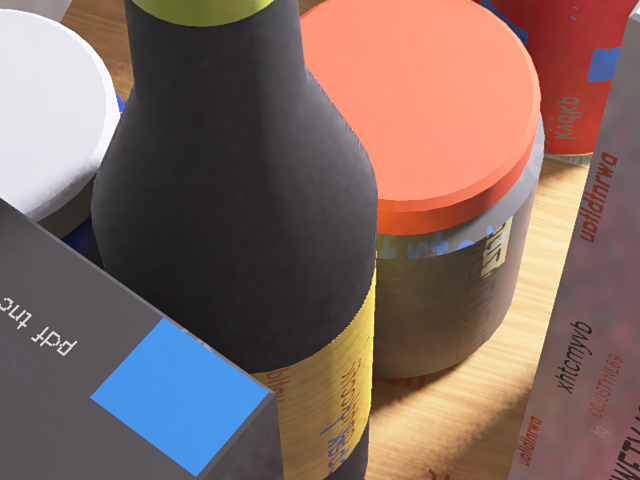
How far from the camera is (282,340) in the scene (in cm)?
30.6

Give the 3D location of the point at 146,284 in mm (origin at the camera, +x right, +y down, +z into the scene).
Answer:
(-34, 9, 297)

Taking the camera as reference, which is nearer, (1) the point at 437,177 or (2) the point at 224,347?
(2) the point at 224,347

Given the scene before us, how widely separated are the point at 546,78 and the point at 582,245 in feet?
0.52

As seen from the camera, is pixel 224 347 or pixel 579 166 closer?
pixel 224 347

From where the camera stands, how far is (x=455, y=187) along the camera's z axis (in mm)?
361

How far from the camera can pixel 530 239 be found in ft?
1.53

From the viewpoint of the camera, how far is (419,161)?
0.36 metres

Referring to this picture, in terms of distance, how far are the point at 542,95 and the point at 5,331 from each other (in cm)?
25.2

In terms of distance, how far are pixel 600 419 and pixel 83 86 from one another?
14.1 cm

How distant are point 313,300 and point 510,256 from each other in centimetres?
11.8

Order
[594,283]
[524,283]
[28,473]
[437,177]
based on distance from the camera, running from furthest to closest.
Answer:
[524,283] → [437,177] → [594,283] → [28,473]

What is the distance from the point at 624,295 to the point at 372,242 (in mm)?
52

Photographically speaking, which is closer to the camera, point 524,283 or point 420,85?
point 420,85

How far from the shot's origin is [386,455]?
0.43 meters

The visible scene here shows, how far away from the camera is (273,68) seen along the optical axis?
255 mm

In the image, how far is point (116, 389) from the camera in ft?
0.76

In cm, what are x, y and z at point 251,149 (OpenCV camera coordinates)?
(-1.2, -1.6, 27.0)

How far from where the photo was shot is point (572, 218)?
469mm

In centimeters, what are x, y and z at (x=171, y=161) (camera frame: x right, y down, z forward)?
(-2.7, -1.4, 27.3)

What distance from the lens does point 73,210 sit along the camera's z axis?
12.96 inches

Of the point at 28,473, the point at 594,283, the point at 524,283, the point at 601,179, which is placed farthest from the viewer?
the point at 524,283

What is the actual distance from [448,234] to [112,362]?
15.7 cm
